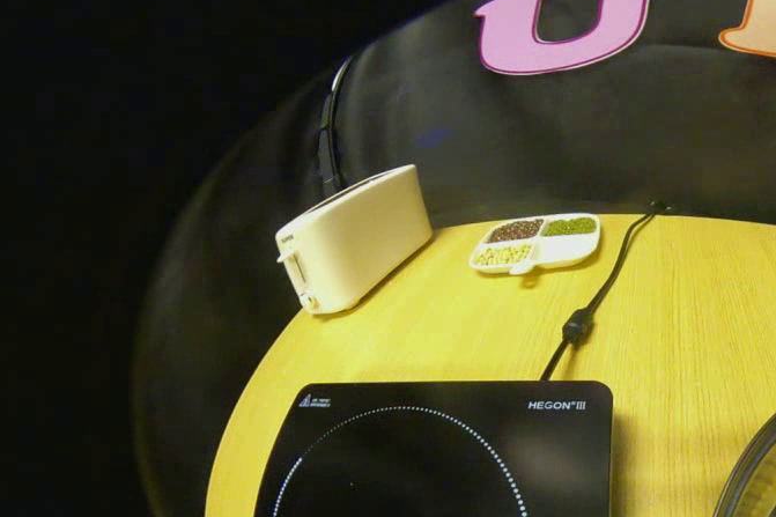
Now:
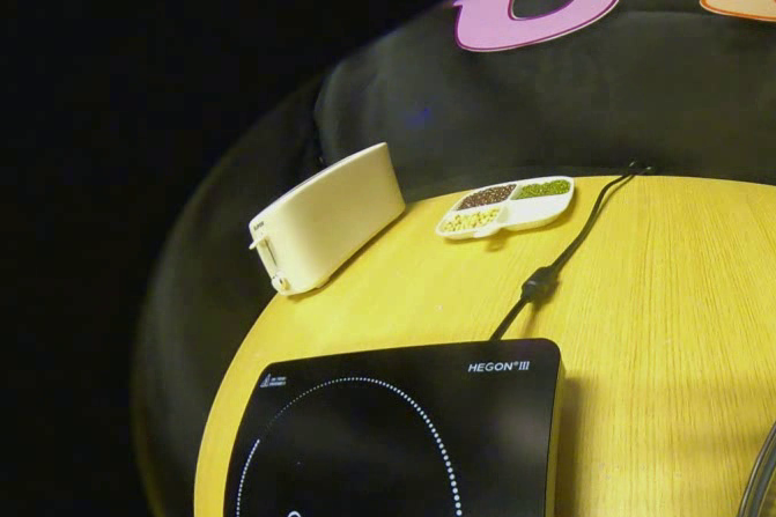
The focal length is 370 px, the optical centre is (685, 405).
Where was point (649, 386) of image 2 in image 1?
[682, 424]
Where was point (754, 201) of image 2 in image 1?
[769, 244]
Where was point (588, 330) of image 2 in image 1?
[625, 370]
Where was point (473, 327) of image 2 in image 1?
[516, 364]
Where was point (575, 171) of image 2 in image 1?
[598, 208]
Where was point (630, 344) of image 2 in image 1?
[664, 385]
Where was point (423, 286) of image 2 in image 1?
[460, 318]
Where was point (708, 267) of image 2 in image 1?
[730, 312]
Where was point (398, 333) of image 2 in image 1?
[438, 363]
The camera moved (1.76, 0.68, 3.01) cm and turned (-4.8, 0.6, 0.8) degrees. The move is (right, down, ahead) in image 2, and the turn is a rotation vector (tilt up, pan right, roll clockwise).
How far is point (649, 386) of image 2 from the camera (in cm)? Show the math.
Match in image 1: (682, 424)
Lens distortion: small
Corrected for the turn = (682, 424) rotated by (4.8, -0.6, -0.8) degrees = (678, 393)
Parallax in x = 678 - 649 = 29 px
Pixels from centre = 678 - 685 = -7 px
Depth = (focal length · move right - pixels from centre · move ahead) / parallax = (370 · 1.76 - (-7) · 3.01) / 29 = (651.2 - (-21.07)) / 29 = 672.27 / 29 = 23.2 cm
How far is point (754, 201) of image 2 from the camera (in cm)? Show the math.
Match in image 1: (769, 244)
Lens distortion: too large to triangulate
Depth ≈ 39.9 cm
